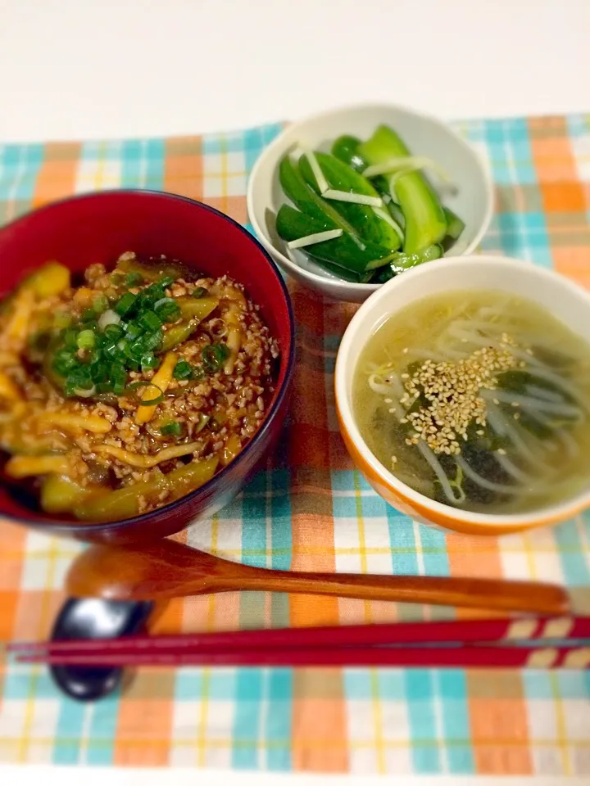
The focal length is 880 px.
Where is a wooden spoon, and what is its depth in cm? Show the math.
Position in the image: (226, 577)
Edge pixels: (70, 569), (566, 598)
Span in pixels = √((566 − 70)² + (598 − 569)²) = 497 px
Physical span ≈ 19.0 cm
Depth = focal length × physical span ÷ span in pixels = 880 × 19.0 ÷ 497 = 33.6 cm
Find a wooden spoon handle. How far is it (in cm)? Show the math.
Position in the image: (419, 589)
Edge pixels: (240, 580), (567, 599)
Span in pixels = √((567 − 240)² + (599 − 580)²) = 328 px
Physical span ≈ 12.4 cm
Depth = focal length × physical span ÷ span in pixels = 880 × 12.4 ÷ 328 = 33.3 cm
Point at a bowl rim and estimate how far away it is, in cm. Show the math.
Position in the image: (342, 110)
Edge pixels: (248, 218), (484, 164)
Span in pixels = √((484 − 248)² + (218 − 164)²) = 242 px
Physical span ≈ 10.6 cm
Depth = focal length × physical span ÷ span in pixels = 880 × 10.6 ÷ 242 = 38.5 cm
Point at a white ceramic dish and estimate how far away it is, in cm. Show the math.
Position in the image: (363, 126)
Edge pixels: (247, 207), (481, 163)
Span in pixels = √((481 − 247)² + (207 − 163)²) = 238 px
Physical span ≈ 10.9 cm
Depth = focal length × physical span ÷ span in pixels = 880 × 10.9 ÷ 238 = 40.3 cm
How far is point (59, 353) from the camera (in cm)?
33.3
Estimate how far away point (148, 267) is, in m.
0.364
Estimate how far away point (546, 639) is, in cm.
31.8
